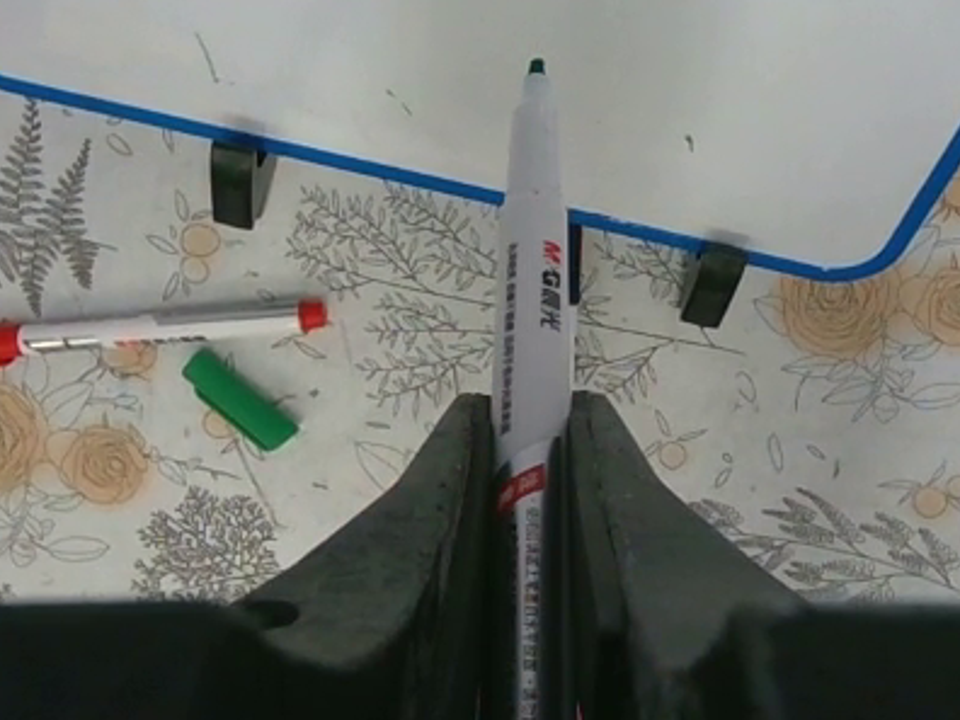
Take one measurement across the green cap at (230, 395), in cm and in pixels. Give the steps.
Real size ≈ 4.1 cm
Endpoints: (190, 362), (285, 441)
Apparent size = √((285 − 190)² + (441 − 362)²) = 124 px
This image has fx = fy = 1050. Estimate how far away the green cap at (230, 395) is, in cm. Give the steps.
Distance = focal length × real size / apparent size = 1050 × 4.1 / 124 = 34.7 cm
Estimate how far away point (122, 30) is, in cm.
30.0
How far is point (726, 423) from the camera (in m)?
0.353
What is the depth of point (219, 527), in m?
0.354
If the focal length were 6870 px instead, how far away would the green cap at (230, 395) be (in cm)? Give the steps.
Distance = focal length × real size / apparent size = 6870 × 4.1 / 124 = 227.2 cm
